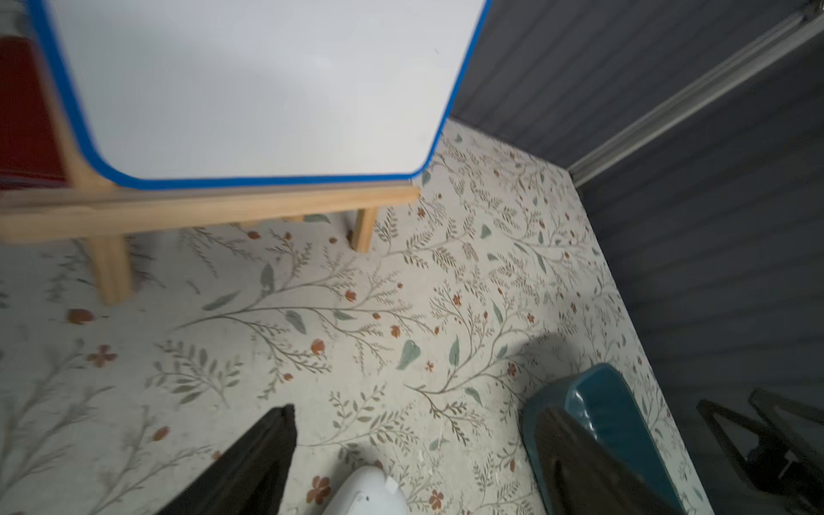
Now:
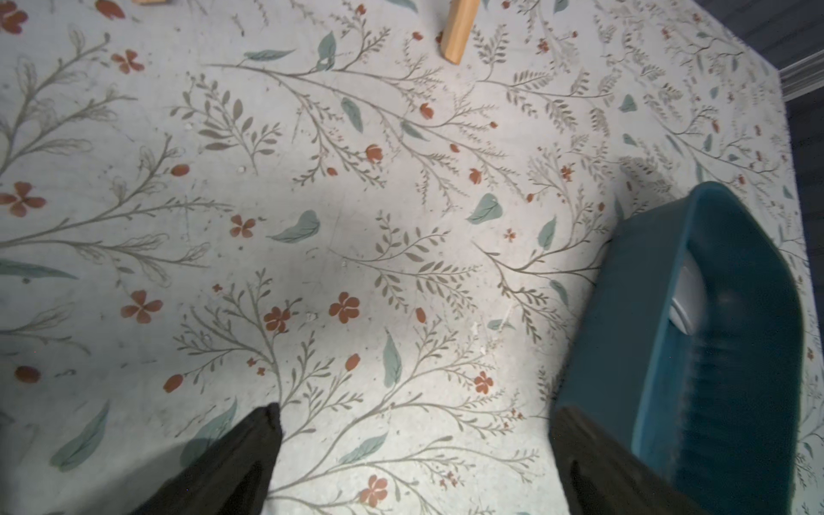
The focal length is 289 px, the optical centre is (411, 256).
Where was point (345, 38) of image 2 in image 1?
[280, 263]
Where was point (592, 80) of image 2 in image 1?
[458, 224]
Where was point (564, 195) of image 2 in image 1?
[459, 317]
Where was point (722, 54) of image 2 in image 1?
[533, 173]
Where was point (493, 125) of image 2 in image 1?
[400, 285]
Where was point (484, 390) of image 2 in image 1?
[438, 506]
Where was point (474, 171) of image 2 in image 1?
[394, 328]
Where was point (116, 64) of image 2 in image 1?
[91, 362]
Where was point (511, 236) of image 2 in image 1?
[430, 366]
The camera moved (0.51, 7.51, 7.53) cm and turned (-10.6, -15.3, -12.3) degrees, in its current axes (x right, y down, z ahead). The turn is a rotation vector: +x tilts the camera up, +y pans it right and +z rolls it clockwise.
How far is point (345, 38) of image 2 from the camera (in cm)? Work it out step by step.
In image 1: (280, 263)
Lens distortion: small, but non-square pixels can throw off triangulation
Depth by eye ≈ 19.0 cm
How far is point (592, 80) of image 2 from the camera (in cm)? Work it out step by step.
In image 1: (458, 224)
Lens distortion: small, but non-square pixels can throw off triangulation
Depth by eye ≈ 28.3 cm
